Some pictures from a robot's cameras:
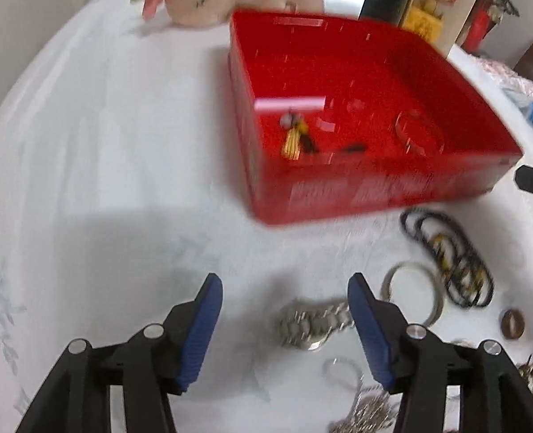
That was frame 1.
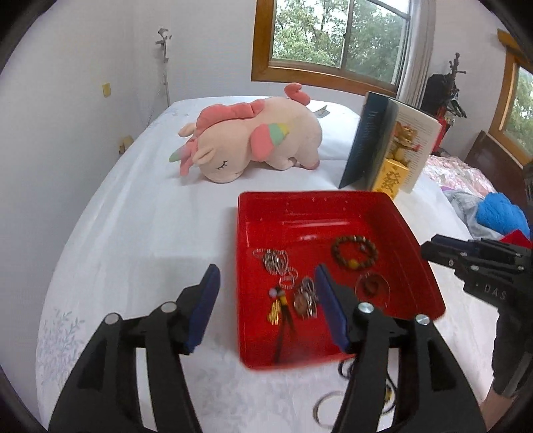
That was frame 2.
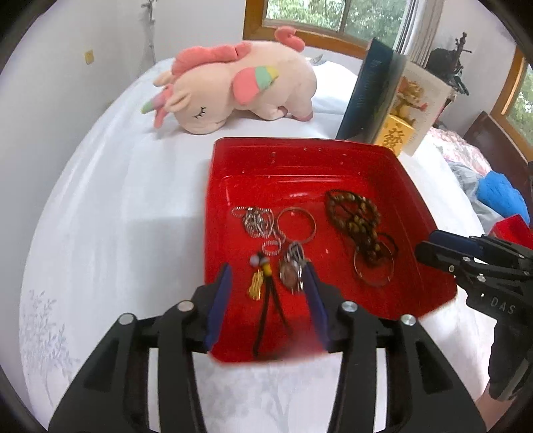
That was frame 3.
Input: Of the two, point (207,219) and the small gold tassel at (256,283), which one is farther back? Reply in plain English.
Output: I think the small gold tassel at (256,283).
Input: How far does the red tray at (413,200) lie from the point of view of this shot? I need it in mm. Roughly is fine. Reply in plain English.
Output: Depth: 215 mm.
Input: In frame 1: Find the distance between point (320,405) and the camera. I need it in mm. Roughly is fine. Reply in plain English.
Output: 128 mm or so.
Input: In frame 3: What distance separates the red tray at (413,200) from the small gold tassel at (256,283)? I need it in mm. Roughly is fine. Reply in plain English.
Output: They're about 219 mm apart.
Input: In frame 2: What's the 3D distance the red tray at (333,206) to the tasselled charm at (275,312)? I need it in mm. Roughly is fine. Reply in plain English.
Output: 191 mm
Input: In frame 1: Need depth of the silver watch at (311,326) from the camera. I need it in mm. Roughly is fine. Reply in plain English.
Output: Depth: 147 mm.
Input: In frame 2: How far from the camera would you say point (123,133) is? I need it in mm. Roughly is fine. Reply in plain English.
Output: Approximately 1147 mm.
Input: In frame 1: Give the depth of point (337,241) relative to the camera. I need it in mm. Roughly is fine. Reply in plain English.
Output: Around 181 mm.
